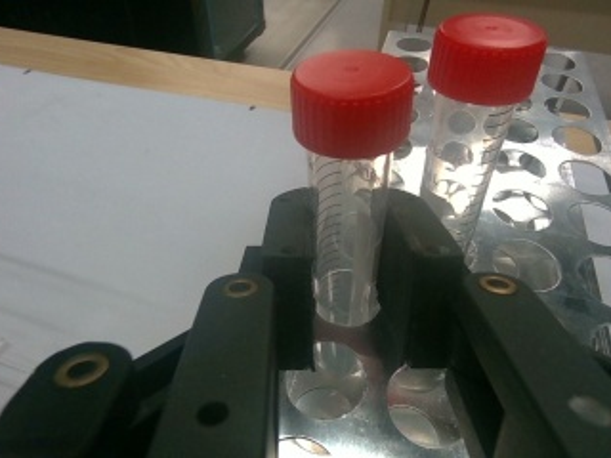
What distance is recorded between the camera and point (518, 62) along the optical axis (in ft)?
0.24

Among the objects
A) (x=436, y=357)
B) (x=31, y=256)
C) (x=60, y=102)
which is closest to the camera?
(x=436, y=357)

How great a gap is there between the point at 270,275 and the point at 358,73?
39 millimetres

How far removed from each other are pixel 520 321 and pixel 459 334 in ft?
0.05

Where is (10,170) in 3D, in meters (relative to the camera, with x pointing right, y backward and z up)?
(-0.184, -0.261, 0.036)

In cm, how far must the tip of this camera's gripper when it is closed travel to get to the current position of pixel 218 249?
12.0

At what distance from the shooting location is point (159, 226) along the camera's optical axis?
22.9 cm

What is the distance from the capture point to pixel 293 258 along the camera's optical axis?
77 millimetres

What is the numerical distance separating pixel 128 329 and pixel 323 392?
0.13m

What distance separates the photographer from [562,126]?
0.544ft

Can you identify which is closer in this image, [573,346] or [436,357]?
[573,346]

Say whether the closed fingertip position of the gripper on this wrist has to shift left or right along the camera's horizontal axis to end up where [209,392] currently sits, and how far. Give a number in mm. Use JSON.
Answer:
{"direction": "left", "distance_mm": 23}

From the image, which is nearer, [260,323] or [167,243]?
[260,323]

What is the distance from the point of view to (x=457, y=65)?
7.8 cm

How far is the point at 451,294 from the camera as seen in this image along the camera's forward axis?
0.08 m

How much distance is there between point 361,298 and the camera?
0.310 feet

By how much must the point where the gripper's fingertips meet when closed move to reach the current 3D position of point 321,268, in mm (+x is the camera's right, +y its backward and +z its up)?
(-8, 21, -2)

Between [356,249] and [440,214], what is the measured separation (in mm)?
24

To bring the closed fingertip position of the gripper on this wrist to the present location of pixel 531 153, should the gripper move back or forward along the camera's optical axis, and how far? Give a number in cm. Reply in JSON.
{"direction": "forward", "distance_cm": 4.1}

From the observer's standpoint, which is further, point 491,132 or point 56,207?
point 56,207

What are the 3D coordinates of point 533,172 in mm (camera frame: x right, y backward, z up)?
(81, -145, 20)

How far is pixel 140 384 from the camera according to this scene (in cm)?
6.6

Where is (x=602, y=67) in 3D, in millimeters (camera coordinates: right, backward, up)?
(1382, -1883, 751)

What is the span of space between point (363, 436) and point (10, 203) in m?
0.25

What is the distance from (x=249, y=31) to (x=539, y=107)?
1817 millimetres

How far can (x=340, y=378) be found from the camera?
3.45 inches

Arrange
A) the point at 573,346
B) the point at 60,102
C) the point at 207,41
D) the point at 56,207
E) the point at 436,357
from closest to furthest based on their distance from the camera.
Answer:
the point at 573,346 → the point at 436,357 → the point at 56,207 → the point at 60,102 → the point at 207,41
